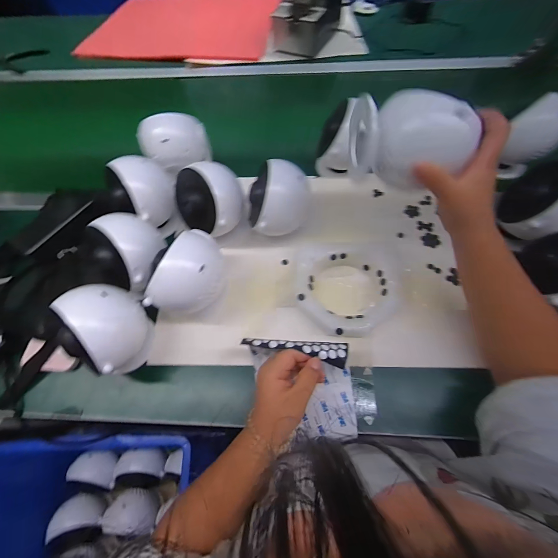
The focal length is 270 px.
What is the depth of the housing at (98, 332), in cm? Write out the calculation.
Opposite edges: (79, 286), (139, 367)
Actual size ≈ 12.1 cm
Size in the image = √((139 − 79)² + (367 − 286)²) = 101 px
Distance = focal length × actual size ÷ size in the image = 270 × 12.1 ÷ 101 = 32.3 cm
